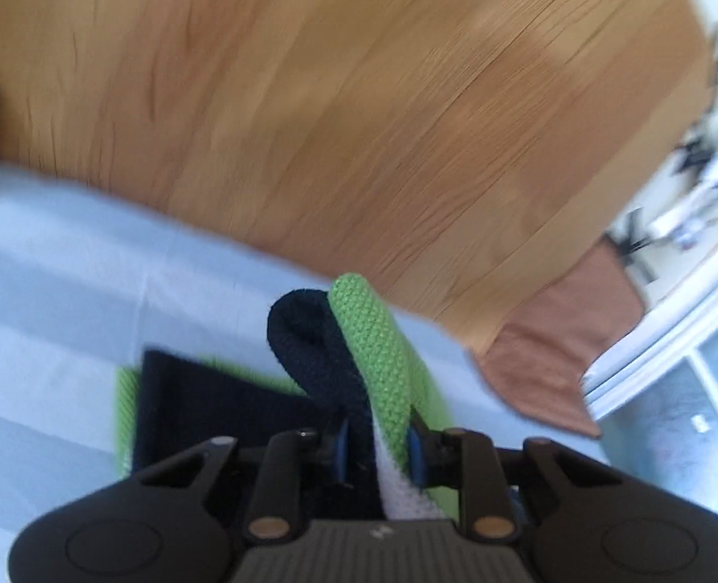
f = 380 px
For the spot at pixel (266, 261) and the spot at pixel (87, 302), how much farther from the camera is the first? Roughly is fine. Answer: 7 in.
Figure out whether the spot at pixel (397, 269) or the spot at pixel (442, 186) is nearer the camera. Answer: The spot at pixel (442, 186).
When you look at this photo, can you tell me which of the two, the spot at pixel (81, 424) or the spot at pixel (584, 416), is positioned farther away from the camera that took it? Answer: The spot at pixel (584, 416).
